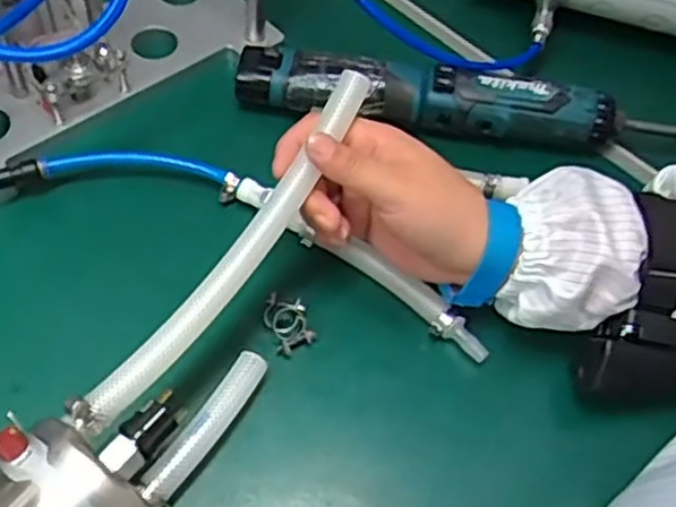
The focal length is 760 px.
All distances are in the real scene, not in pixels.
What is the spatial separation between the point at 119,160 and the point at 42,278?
0.092 metres

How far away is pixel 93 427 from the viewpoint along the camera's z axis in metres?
0.345

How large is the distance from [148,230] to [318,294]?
125mm

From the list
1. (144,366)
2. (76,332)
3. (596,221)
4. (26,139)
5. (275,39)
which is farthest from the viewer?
(275,39)

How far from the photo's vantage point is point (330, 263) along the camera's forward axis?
1.585 feet

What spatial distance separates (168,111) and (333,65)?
122mm

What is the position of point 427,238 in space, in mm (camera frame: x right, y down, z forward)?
(47, -8, 411)

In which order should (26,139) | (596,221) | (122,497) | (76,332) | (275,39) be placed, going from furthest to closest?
(275,39) → (26,139) → (76,332) → (596,221) → (122,497)

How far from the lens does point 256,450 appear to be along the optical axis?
1.384 feet

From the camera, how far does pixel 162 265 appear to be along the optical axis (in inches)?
19.26

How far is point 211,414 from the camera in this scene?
405mm

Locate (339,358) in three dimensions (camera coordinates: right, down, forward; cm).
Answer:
(0.1, 6.3, 45.6)

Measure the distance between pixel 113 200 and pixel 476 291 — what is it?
24.3 cm

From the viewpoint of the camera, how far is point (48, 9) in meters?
0.513

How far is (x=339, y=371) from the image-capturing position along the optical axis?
0.453m

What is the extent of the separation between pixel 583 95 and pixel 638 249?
147 mm

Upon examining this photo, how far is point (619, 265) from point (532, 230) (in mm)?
48

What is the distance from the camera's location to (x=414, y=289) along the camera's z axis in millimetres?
464

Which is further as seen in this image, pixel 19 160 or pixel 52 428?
pixel 19 160

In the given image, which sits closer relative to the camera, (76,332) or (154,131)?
(76,332)

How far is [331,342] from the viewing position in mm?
458

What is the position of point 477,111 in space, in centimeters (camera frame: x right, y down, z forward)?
(9.4, -9.6, 52.6)

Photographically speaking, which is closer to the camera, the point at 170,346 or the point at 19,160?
the point at 170,346
